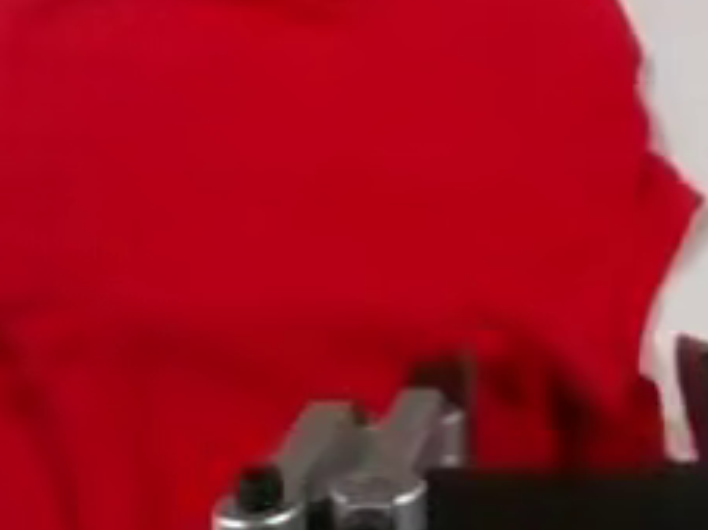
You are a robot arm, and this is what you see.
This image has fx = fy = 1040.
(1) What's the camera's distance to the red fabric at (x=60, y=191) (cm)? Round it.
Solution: 35 cm.
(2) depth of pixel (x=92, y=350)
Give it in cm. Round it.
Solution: 28 cm.
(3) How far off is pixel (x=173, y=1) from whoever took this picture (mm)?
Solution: 474 mm.
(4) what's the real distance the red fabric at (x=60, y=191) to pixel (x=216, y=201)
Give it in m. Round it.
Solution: 0.05 m.
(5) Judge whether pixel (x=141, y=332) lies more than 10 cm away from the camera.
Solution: Yes.
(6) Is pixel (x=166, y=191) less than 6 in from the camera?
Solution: No.
